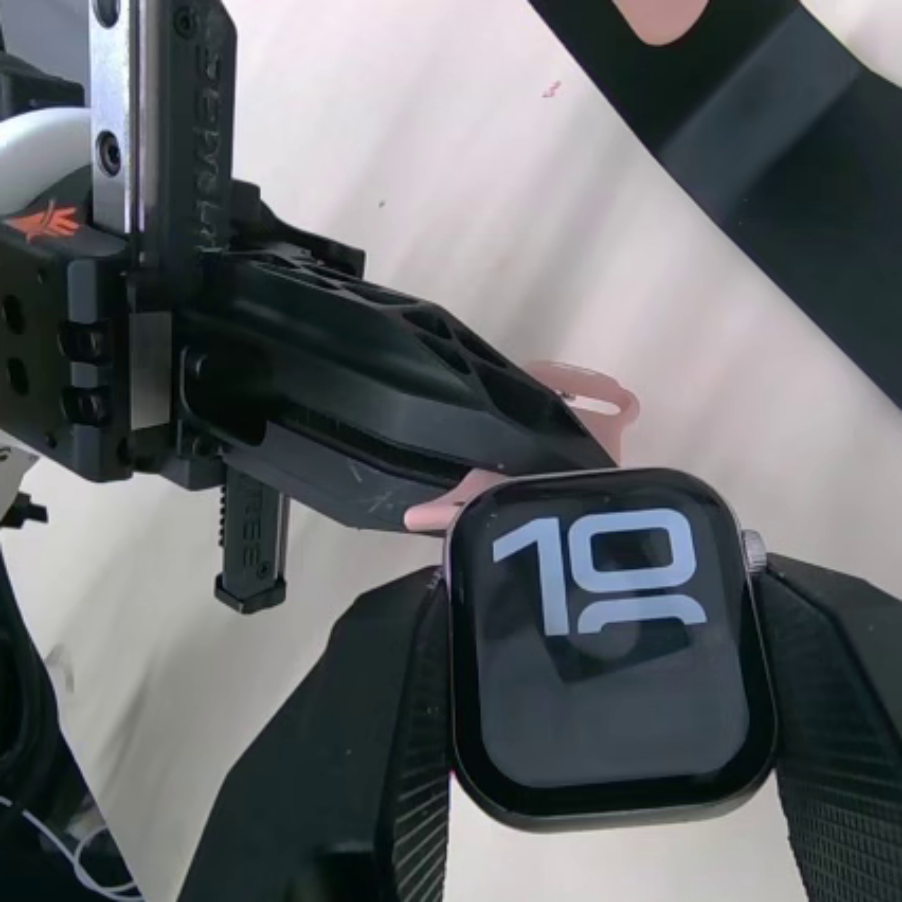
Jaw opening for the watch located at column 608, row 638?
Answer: 33 millimeters
